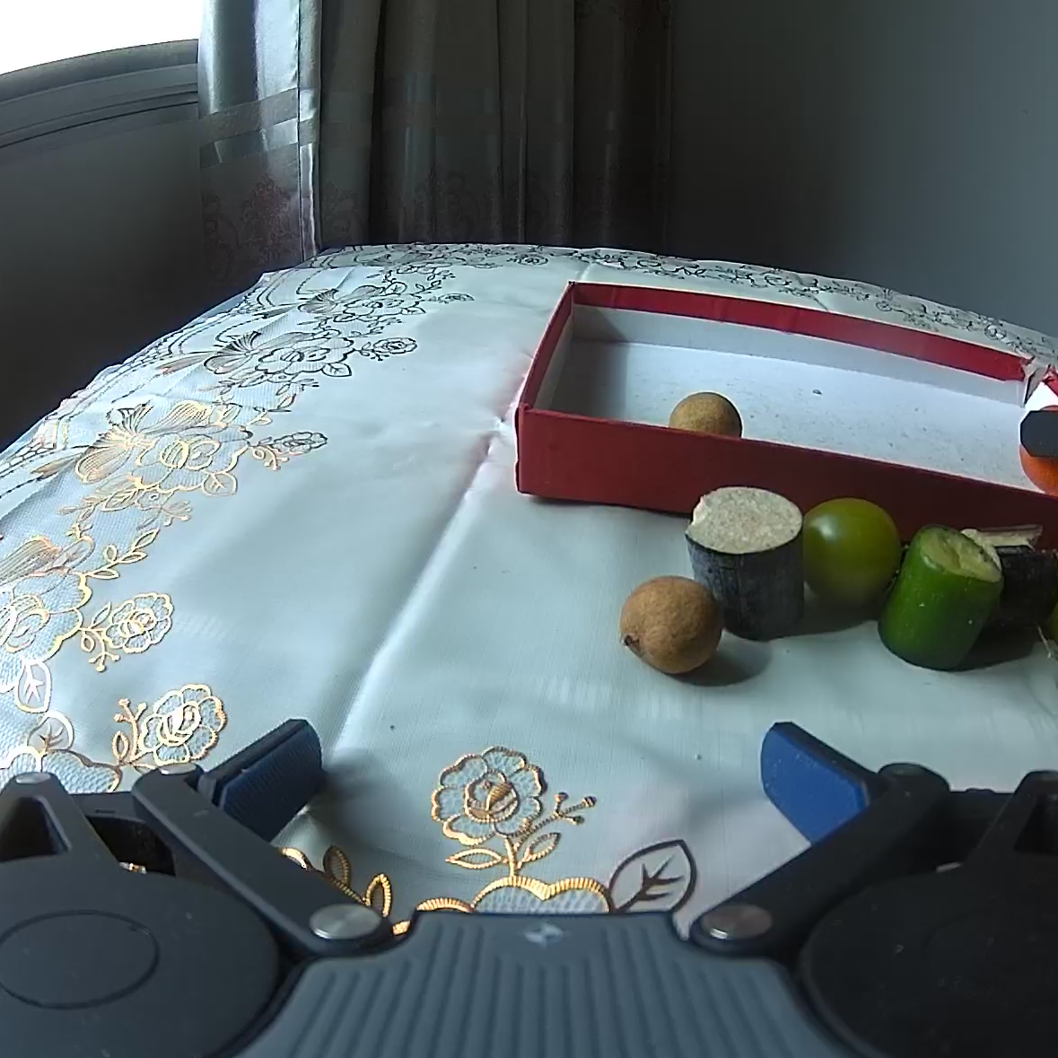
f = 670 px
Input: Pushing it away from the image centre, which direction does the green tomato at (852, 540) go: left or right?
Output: right
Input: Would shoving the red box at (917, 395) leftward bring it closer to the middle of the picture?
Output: yes
